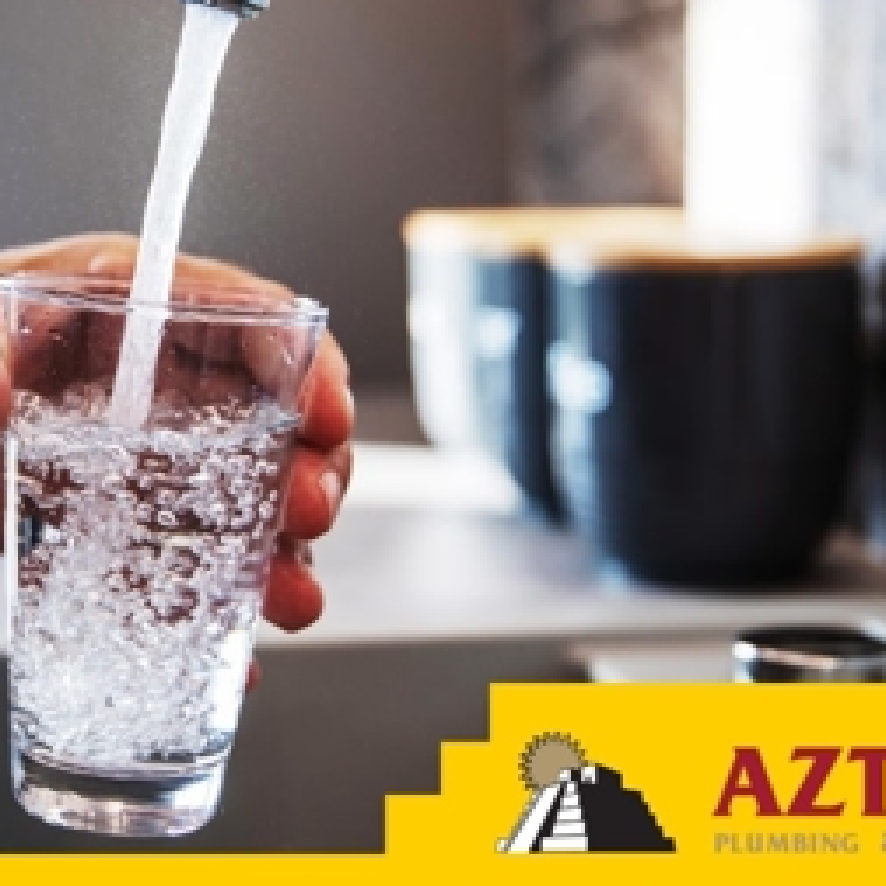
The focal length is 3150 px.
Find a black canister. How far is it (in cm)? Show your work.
Position in the image: (705, 400)
Edge pixels: (702, 239), (709, 583)
Size in the image = √((709 - 702)² + (583 - 239)²) = 344 px
Real size ≈ 14.2 cm
Depth = focal length × real size / size in the image = 3150 × 14.2 / 344 = 130.0 cm
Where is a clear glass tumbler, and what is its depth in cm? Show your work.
Position in the image: (141, 541)
Edge pixels: (106, 828), (176, 288)
Size in the image = √((176 - 106)² + (828 - 288)²) = 545 px
Real size ≈ 14.3 cm
Depth = focal length × real size / size in the image = 3150 × 14.3 / 545 = 82.7 cm
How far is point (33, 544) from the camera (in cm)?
83.7
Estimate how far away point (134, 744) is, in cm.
84.1
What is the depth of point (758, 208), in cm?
152.6
